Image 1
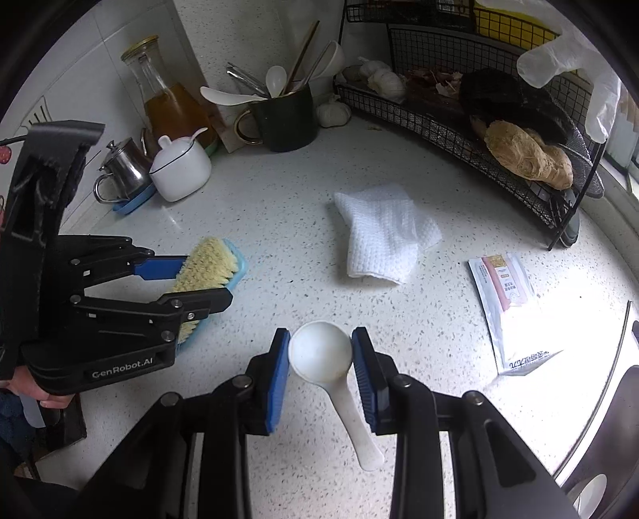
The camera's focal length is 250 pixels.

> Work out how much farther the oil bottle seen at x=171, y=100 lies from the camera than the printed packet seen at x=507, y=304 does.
9.9 centimeters
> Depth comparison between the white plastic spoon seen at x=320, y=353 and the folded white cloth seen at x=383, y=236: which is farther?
The folded white cloth
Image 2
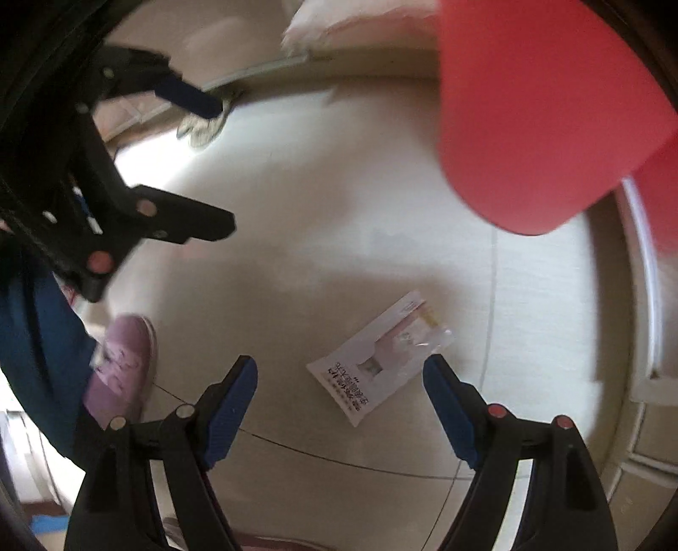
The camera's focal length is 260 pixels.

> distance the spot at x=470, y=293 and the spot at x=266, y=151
26.4 centimeters
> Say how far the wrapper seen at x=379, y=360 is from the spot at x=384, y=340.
1.6 centimeters
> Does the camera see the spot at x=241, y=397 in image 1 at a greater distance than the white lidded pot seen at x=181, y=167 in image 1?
No
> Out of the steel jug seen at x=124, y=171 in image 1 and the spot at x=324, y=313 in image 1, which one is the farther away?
The steel jug seen at x=124, y=171 in image 1
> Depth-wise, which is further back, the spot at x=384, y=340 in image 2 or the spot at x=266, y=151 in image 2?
The spot at x=266, y=151 in image 2
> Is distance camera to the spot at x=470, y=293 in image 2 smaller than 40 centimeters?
Yes
